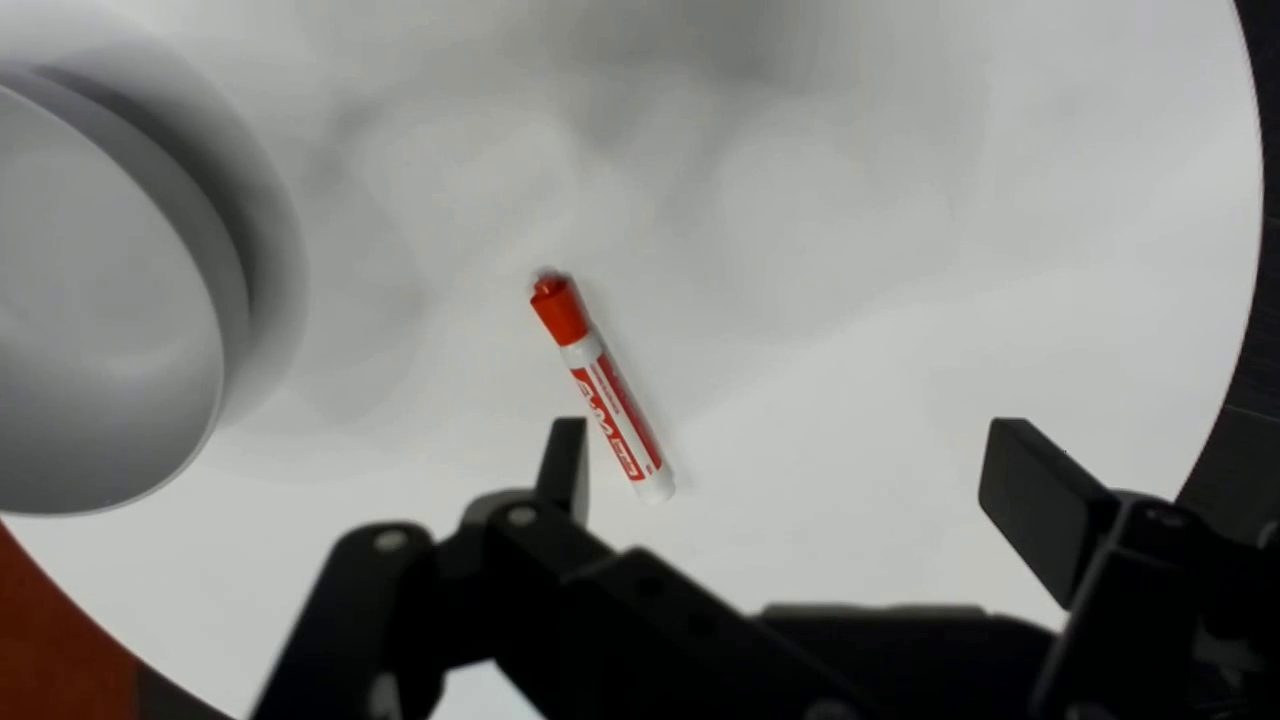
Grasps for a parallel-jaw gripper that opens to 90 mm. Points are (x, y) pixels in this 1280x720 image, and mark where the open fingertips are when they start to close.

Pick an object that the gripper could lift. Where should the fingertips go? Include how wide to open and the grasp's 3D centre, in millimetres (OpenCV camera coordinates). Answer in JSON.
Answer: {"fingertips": [[571, 407], [648, 376]], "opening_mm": 40, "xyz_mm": [-17, 14, 339]}

